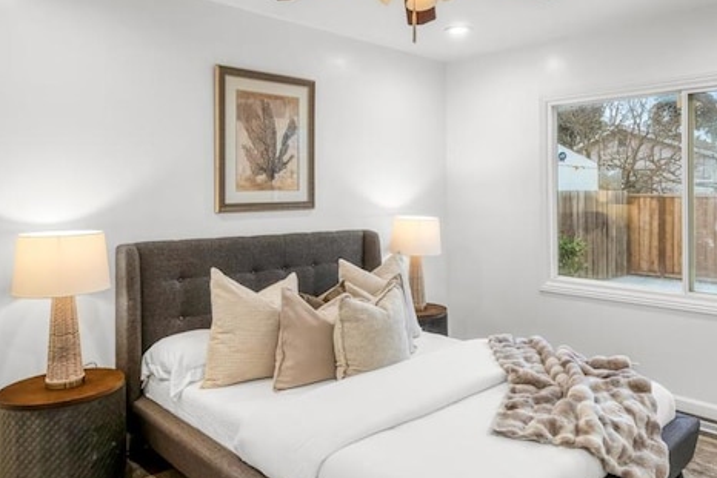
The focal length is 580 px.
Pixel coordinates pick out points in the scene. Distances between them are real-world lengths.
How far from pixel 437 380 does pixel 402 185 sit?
236 centimetres

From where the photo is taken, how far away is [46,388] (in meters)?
2.72

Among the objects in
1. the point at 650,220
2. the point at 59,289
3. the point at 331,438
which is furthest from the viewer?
the point at 650,220

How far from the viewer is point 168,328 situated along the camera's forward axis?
10.7 feet

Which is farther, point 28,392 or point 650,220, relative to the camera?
point 650,220

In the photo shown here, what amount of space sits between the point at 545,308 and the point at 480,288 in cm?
62

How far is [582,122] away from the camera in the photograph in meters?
4.29

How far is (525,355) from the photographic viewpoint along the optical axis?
9.56ft

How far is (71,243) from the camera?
105 inches

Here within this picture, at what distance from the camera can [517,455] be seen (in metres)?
1.95

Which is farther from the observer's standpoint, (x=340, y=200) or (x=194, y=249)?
(x=340, y=200)

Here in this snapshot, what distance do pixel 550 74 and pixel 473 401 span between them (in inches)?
111

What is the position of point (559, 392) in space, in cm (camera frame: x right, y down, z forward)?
(87, 67, 243)

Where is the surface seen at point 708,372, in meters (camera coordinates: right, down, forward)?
(2.24, 0.86, 3.52)

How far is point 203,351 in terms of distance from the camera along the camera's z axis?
116 inches

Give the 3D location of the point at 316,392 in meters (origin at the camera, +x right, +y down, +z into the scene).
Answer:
(-0.18, 0.68, 2.53)

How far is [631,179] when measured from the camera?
4.02 meters

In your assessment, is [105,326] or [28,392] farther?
[105,326]

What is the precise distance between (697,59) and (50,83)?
12.1 feet

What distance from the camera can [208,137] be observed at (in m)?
3.57

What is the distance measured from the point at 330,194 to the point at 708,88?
257 cm

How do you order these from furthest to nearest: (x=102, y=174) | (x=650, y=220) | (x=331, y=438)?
(x=650, y=220)
(x=102, y=174)
(x=331, y=438)

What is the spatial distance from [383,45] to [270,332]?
2.61 m
